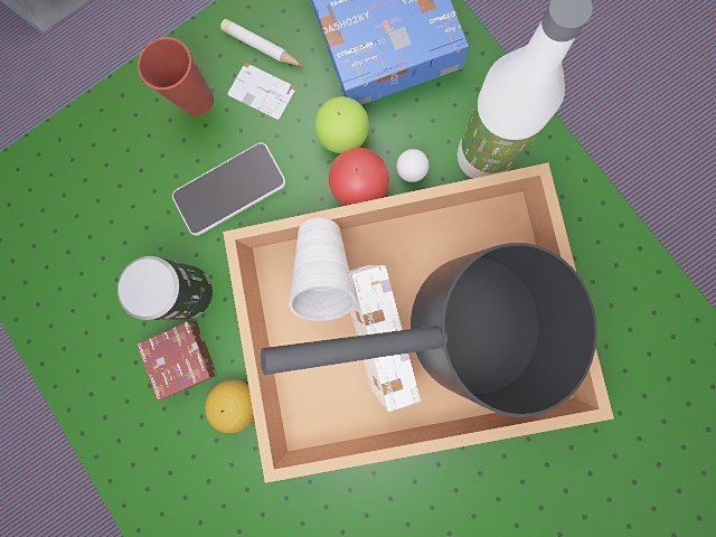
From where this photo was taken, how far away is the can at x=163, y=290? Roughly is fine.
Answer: Roughly 21 inches
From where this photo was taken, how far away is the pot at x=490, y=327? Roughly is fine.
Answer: Roughly 21 inches
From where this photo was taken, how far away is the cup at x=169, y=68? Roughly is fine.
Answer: Roughly 24 inches
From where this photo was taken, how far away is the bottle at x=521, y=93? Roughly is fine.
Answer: Roughly 16 inches
